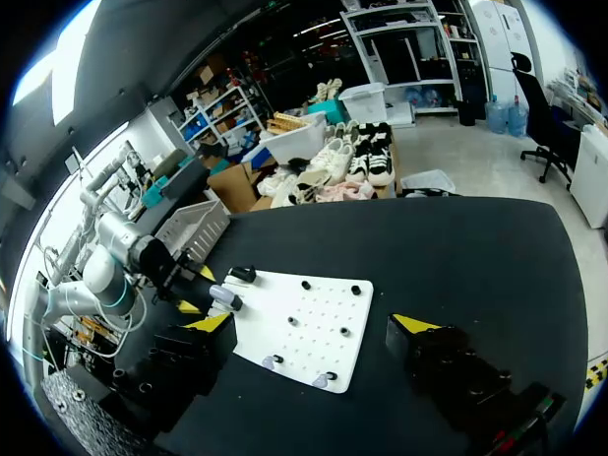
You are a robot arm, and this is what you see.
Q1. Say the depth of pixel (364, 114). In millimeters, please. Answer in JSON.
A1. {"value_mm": 1177}

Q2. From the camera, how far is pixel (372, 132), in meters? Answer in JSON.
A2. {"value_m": 1.040}

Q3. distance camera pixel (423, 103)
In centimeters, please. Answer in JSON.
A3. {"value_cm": 209.1}

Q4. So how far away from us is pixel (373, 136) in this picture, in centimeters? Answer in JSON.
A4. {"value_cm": 100.7}

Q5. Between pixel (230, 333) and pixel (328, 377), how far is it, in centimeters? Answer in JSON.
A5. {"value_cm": 17.9}

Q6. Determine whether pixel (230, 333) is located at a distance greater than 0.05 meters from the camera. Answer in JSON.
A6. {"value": true}

